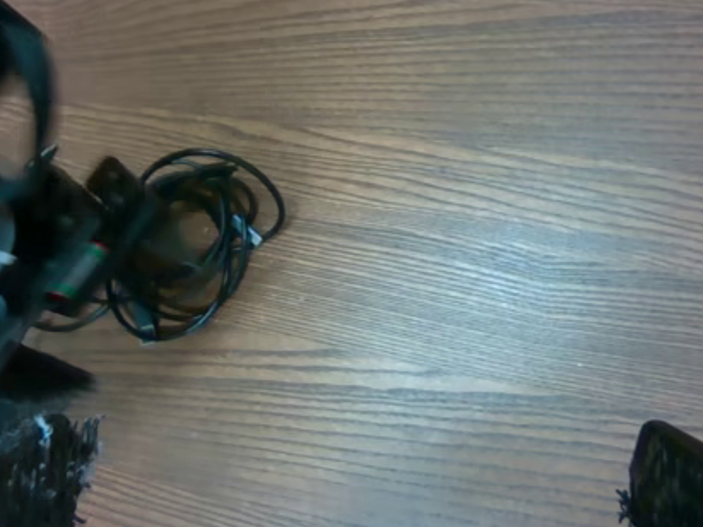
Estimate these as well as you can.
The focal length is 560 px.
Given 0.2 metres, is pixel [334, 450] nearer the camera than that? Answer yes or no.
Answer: no
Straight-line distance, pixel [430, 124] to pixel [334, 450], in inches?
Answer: about 9.7 inches
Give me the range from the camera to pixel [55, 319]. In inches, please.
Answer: about 18.0 inches
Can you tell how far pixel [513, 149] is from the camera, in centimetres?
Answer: about 39.4 centimetres
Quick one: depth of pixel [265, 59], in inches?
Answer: about 17.9 inches
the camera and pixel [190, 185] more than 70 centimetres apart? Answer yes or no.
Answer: no
